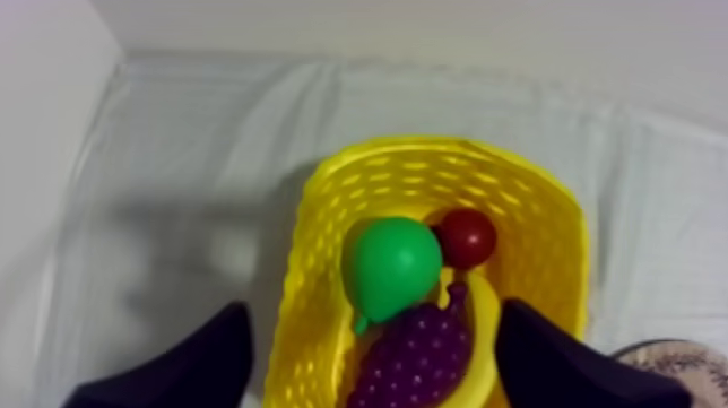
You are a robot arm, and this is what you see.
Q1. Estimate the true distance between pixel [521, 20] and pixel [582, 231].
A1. Straight-line distance, pixel [521, 20] to pixel [582, 231]: 8.5 inches.

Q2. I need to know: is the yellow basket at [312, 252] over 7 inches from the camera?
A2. Yes.

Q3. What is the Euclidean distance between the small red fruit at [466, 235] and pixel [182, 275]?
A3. Measured in 3D, the distance from the small red fruit at [466, 235] to pixel [182, 275] is 10.2 inches.

